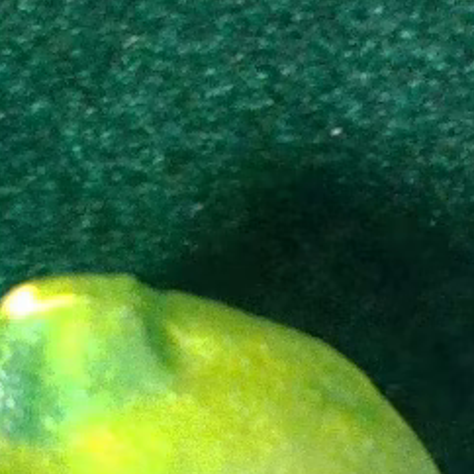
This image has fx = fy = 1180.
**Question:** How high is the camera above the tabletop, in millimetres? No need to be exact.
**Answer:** About 155 millimeters.

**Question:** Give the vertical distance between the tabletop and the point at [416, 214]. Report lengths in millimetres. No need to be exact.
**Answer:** About 0 millimeters.

